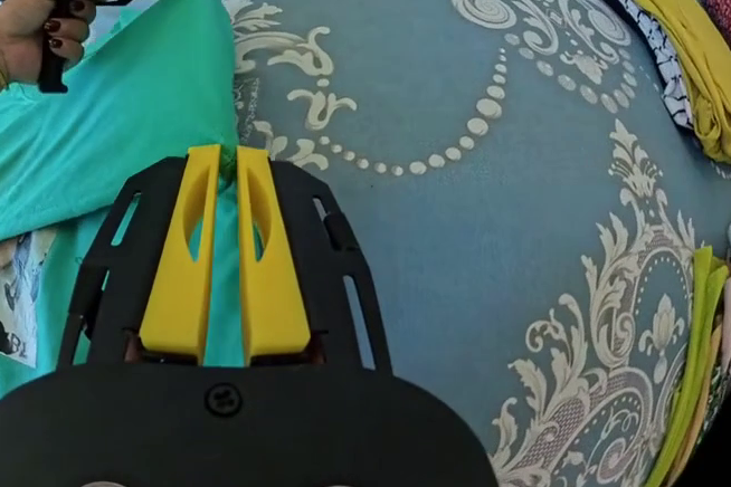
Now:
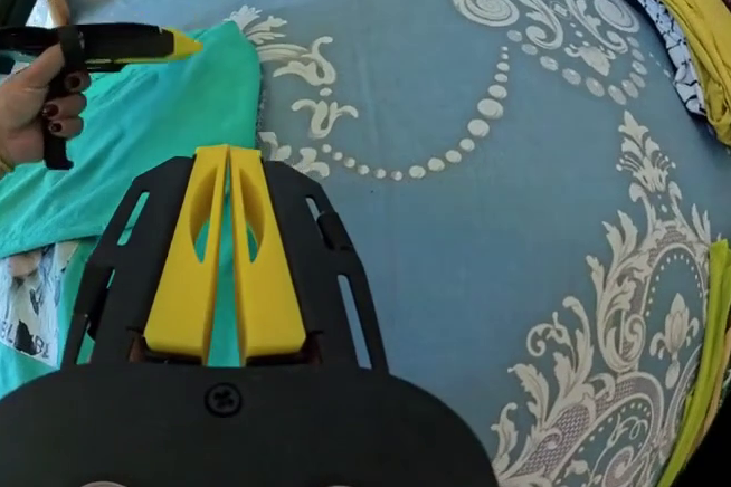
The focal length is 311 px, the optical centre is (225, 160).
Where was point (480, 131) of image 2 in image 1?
[479, 130]
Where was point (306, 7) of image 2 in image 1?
out of view
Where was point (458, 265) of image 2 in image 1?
[459, 263]
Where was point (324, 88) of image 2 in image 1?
[322, 79]
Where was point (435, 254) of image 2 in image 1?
[436, 251]
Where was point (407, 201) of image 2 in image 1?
[407, 197]
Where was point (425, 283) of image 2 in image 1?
[426, 280]
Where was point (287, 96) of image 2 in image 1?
[283, 85]
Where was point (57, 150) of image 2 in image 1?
moved
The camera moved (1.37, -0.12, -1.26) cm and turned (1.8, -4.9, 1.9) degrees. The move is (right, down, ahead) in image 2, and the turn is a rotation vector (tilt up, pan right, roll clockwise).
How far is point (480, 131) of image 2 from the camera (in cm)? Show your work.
In image 1: (479, 130)
Lens distortion: too large to triangulate
Estimated depth ≈ 16.8 cm
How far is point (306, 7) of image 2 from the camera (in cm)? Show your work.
In image 1: out of view, so can't triangulate
Estimated depth ≈ 32.2 cm
